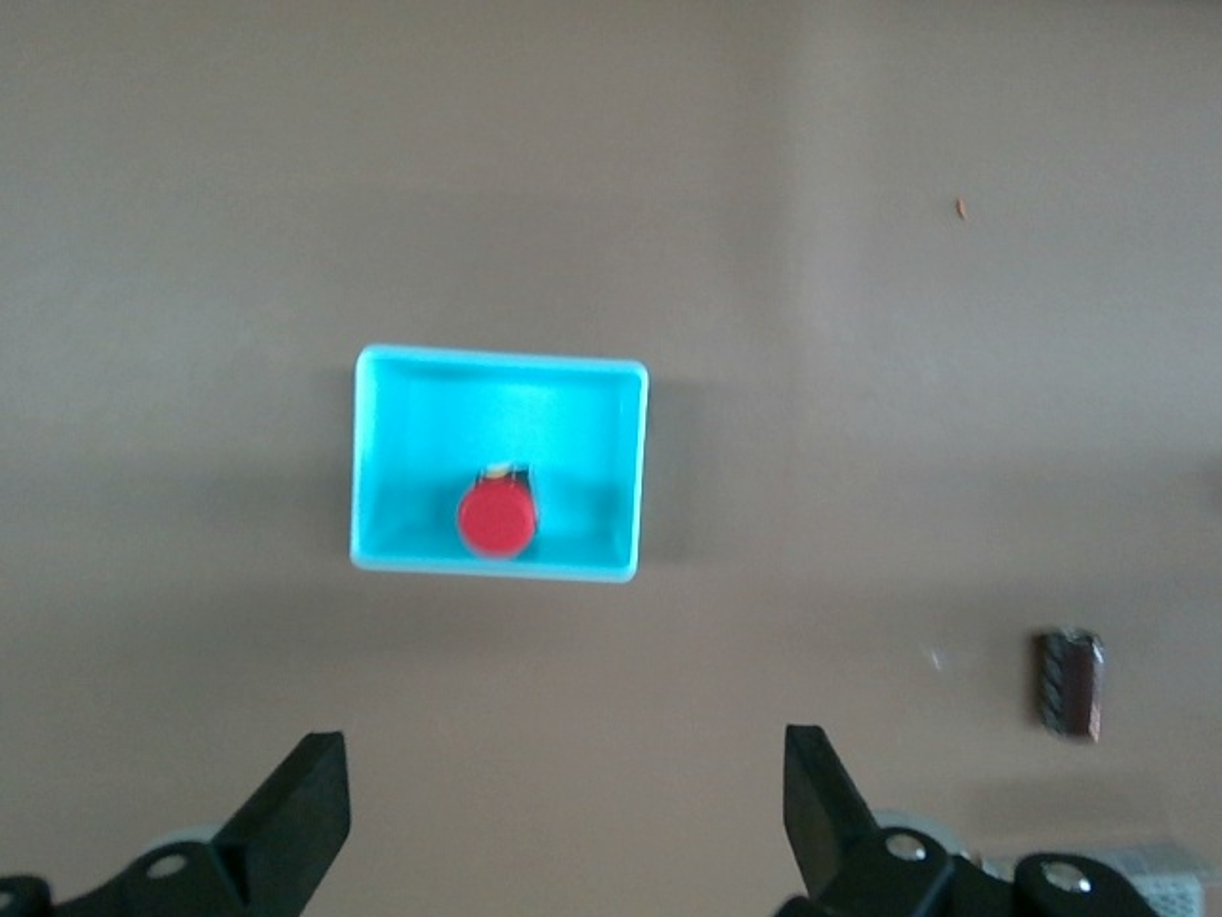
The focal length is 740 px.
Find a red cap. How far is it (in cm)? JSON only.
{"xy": [499, 520], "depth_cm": 35.8}
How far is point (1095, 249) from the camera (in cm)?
44.1
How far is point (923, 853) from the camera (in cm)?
10.2
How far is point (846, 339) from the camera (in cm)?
43.9
